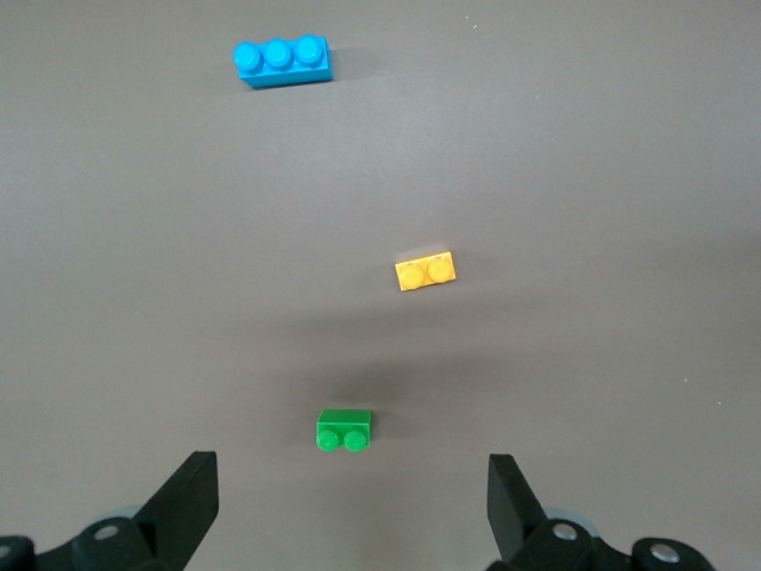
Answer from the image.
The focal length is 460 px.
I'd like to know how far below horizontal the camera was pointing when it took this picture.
80 degrees
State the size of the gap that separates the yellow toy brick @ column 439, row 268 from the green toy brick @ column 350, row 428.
16 centimetres
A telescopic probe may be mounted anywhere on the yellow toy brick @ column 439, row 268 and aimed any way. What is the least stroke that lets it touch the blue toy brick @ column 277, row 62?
21 centimetres
